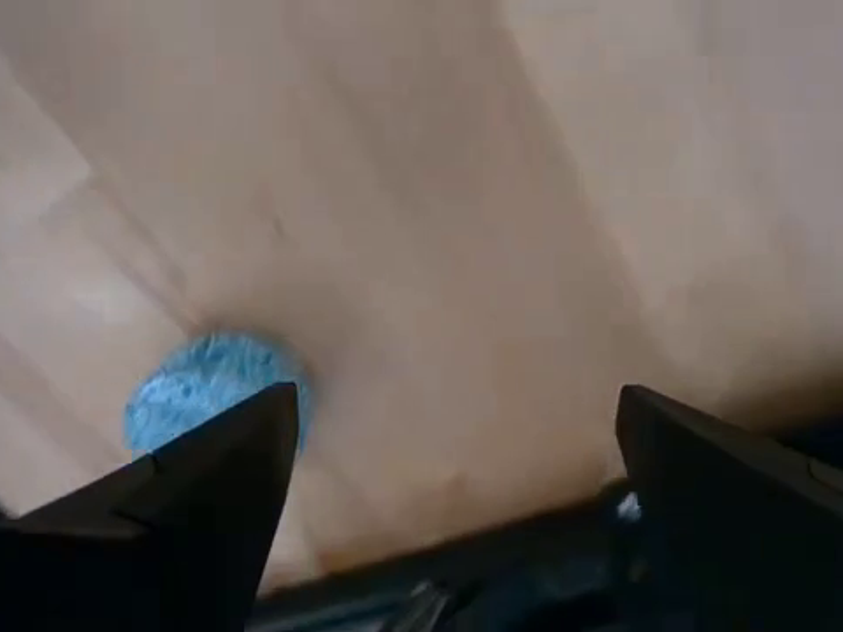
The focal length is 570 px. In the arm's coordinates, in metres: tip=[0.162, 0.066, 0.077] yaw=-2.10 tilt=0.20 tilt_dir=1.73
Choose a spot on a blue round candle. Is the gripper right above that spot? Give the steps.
Blue round candle: pixel (211, 395)
Where the gripper would land: (484, 248)
Offset right in the image ≈ -0.085 m
Offset up in the image ≈ -0.044 m
Image right, in the arm's axes = (cos(yaw), sin(yaw)) = (cos(-2.10), sin(-2.10)) = (-0.505, -0.863)
Image up, in the arm's axes = (-sin(yaw), cos(yaw)) = (0.863, -0.505)
Move = offset right × image right + offset up × image up = -0.085 × (-0.505, -0.863) + (-0.044) × (0.863, -0.505) = (0.005, 0.096) m
Goal = tip + move = (0.162, 0.066) + (0.005, 0.096) = (0.167, 0.162) m
Length of the move = √(0.005² + 0.096²) = 0.096 m
Lined up (within 0.02 m)? 0.096 ≥ 0.02, so no
